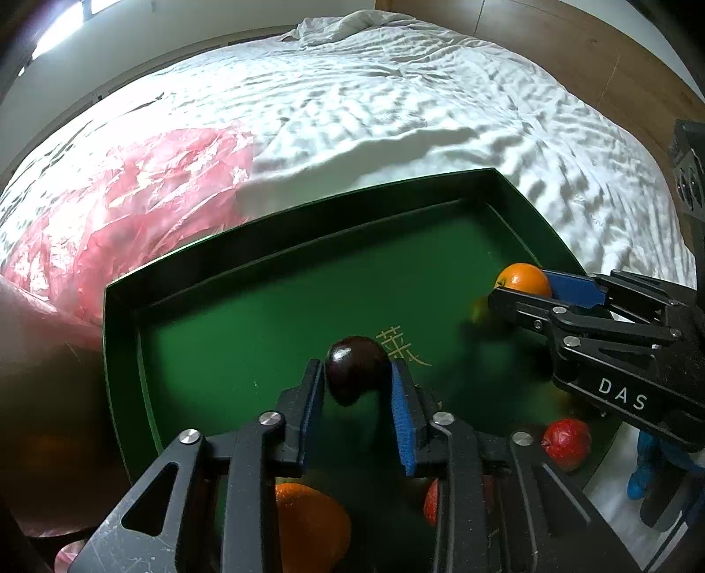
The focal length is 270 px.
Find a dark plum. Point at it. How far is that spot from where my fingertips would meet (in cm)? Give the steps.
Where the fingertips would meet: pixel (353, 367), depth ≈ 13.1 cm
Dark plum: pixel (357, 373), depth ≈ 11.0 cm
Ahead = object depth - fingertip depth = 11.0 - 13.1 = -2.1 cm
Right of the fingertips ≈ 0.2 cm
Down from the fingertips ≈ -0.3 cm
Distance = √(ahead² + right² + down²) = √((-2.1)² + 0.2² + (-0.3)²) = 2.1 cm
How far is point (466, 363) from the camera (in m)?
0.14
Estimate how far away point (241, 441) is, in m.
0.07
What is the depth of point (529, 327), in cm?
11.6
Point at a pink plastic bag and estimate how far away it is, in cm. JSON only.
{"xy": [132, 212], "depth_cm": 14.6}
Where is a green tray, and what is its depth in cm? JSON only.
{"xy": [309, 210], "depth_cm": 14.9}
